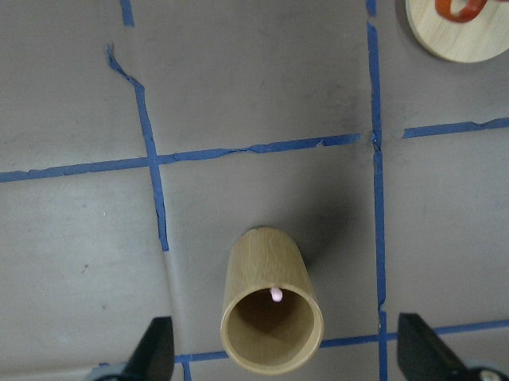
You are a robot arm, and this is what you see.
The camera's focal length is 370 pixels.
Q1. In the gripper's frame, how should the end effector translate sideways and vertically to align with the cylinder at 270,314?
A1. Right: 0.2 cm, down: 8.7 cm.

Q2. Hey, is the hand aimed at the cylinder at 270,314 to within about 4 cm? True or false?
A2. False.

